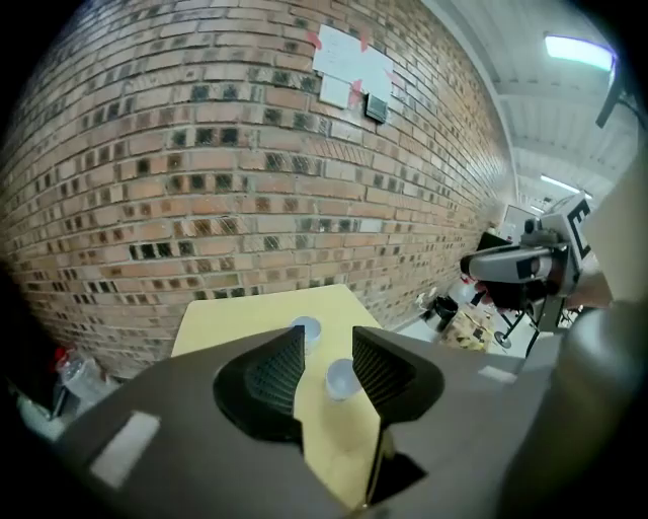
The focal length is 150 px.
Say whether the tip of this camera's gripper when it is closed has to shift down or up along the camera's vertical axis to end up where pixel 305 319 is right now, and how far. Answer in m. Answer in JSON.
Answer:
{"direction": "down", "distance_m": 0.105}

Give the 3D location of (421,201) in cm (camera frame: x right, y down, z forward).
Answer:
(48.1, -27.1, 67.3)

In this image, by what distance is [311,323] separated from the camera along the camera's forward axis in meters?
0.351

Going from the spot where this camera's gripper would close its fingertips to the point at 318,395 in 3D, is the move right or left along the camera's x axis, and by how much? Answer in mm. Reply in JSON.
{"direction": "left", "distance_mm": 24}

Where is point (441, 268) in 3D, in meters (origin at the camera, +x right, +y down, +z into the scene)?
(1.020, 0.115, 1.157)

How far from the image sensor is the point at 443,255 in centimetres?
107.0

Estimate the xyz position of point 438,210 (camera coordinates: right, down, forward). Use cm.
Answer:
(67.5, -26.8, 77.5)

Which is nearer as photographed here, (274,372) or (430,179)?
(274,372)

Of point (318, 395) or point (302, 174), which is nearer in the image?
point (318, 395)

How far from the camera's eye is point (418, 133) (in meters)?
0.494

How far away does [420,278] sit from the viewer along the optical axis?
102.5 cm

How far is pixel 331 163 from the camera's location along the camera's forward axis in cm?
42.9

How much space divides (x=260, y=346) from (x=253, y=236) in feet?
1.371

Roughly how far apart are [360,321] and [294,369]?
16.95 inches

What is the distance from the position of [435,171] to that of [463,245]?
1061 mm

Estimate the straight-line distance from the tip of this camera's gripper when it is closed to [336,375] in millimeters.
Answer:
262

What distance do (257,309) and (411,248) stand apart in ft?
2.680

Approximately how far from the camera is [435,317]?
131.4 cm

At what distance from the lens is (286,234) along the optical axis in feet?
1.550

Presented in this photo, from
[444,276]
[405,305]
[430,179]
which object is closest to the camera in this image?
[430,179]

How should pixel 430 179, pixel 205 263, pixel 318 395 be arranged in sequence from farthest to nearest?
pixel 430 179
pixel 205 263
pixel 318 395

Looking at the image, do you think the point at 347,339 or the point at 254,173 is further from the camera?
the point at 347,339

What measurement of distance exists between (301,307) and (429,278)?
1118 mm

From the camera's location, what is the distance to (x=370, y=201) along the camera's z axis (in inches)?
21.55

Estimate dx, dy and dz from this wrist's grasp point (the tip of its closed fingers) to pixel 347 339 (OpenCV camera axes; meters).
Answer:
(0.054, 0.188, 0.294)

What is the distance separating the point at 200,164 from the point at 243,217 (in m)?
0.182

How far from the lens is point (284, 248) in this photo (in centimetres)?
49.0
